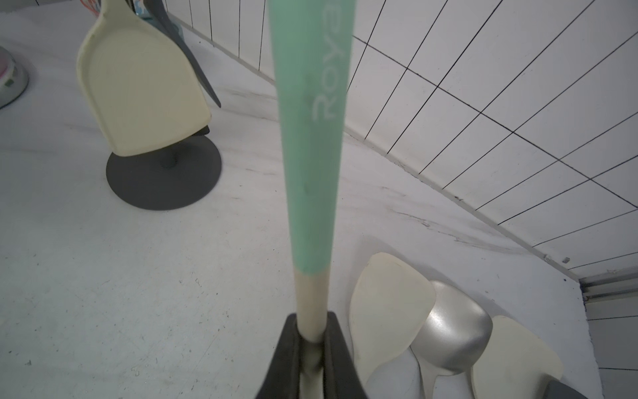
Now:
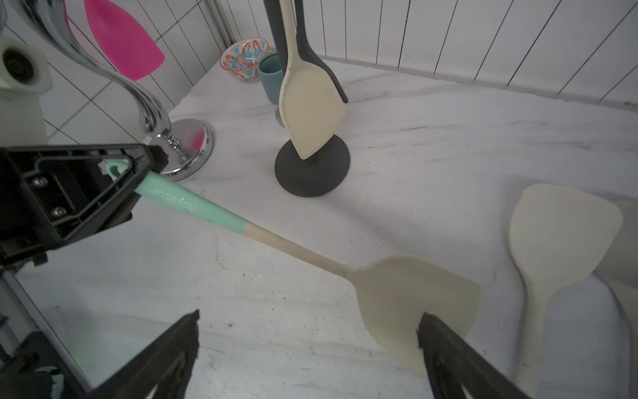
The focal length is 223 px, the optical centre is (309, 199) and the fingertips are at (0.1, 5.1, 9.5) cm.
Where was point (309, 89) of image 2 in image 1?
[146, 63]
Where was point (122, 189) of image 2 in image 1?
out of view
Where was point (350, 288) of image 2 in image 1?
[153, 350]
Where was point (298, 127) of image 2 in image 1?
[112, 107]
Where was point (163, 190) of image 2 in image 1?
out of view
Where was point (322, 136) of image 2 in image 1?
[163, 134]
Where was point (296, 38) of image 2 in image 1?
out of view
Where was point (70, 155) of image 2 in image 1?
out of view
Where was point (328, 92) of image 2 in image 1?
[187, 80]
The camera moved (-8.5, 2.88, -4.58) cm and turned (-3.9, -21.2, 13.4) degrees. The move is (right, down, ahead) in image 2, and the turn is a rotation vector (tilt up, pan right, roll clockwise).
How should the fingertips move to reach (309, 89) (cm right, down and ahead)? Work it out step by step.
In image 1: (146, 63)
Lens distortion: small
With the camera's turn undone = (146, 63) rotated by (3.9, 21.2, -13.4) degrees = (223, 96)
Disparity in x = 223 − 309 = -86 px
Pixels from centre = 223 − 309 = -86 px
Depth = (focal length × move right − pixels from centre × move ahead) / disparity = (223 × (-8.5) − (-86) × (-4.58)) / (-86) = (-1895.5 − 393.88) / (-86) = -2289.38 / (-86) = 26.6 cm
Right of the camera ≈ 0.0 cm
Down from the camera ≈ -12.2 cm
From the fingertips = (right, down, depth) − fingertips = (0.0, -12.2, 26.6) − (0.1, 5.1, 9.5) = (-0.1, -17.3, 17.1) cm
If I closed now, would that point be between the fingertips? no
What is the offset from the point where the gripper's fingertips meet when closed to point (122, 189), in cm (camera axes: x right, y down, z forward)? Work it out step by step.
In image 1: out of view, so can't triangulate
Estimated depth ≈ 15.0 cm
Right of the camera = (x − centre x) × depth / focal length = (122 − 309) × 15.0 / 223 = -12.6 cm
Down from the camera = (y − centre y) × depth / focal length = (189 − 199) × 15.0 / 223 = -0.7 cm
From the fingertips = (right, down, depth) − fingertips = (-12.6, -0.7, 15.0) − (0.1, 5.1, 9.5) = (-12.7, -5.8, 5.5) cm
If I closed now, would that point be between the fingertips? no
